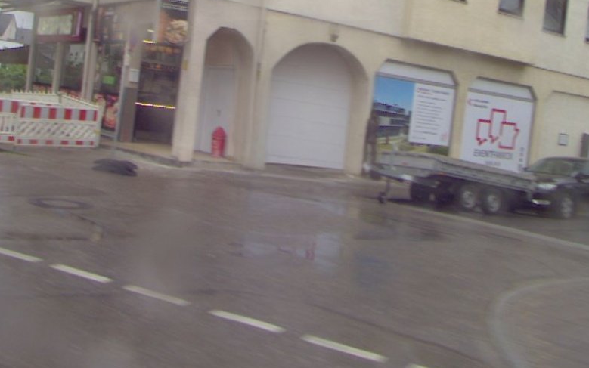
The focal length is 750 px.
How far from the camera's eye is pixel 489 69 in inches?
860

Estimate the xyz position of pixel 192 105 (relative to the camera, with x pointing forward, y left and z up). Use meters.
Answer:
(16.27, 2.26, 1.67)

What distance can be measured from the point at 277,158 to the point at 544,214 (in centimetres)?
660

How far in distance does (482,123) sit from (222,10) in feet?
30.7

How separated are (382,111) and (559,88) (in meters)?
7.40

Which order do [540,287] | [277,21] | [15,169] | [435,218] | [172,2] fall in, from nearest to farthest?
[540,287], [15,169], [435,218], [172,2], [277,21]

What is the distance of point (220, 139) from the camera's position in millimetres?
17746

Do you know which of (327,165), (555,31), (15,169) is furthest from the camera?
(555,31)

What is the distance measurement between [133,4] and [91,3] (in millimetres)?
2436

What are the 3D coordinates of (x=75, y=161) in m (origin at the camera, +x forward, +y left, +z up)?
(15.61, 4.64, 0.46)

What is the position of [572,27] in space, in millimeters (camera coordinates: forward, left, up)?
(23867, -8828, 4807)

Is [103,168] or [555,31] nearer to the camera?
[103,168]

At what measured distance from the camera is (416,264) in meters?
8.34

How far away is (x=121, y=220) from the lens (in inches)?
324

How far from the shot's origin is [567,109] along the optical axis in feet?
80.0

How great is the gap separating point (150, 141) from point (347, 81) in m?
5.84

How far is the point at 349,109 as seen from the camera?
62.7 feet

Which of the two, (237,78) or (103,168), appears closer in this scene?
(103,168)

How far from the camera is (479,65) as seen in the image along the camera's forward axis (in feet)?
70.9

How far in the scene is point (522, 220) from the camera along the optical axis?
52.0 ft

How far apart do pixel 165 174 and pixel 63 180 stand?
14.1 ft

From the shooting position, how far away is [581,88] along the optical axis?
24.6 metres

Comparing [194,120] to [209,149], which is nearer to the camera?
[194,120]
